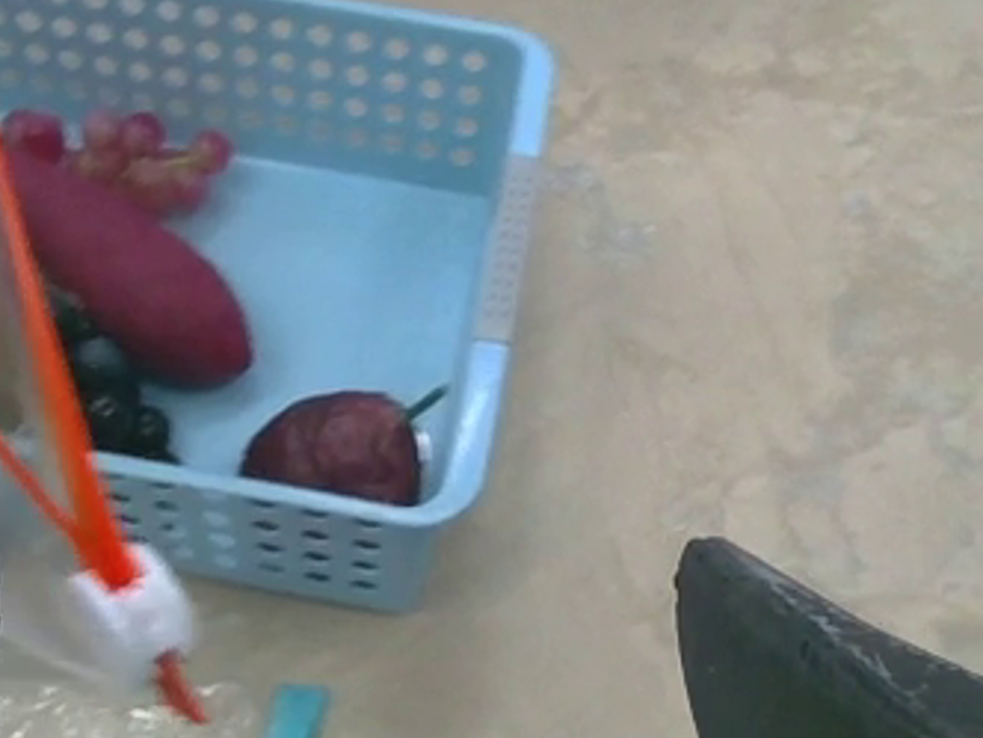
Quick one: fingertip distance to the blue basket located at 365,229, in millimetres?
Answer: approx. 333 millimetres
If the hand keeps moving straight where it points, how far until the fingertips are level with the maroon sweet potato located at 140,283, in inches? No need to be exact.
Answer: approx. 8 inches
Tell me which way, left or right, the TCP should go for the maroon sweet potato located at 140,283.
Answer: left
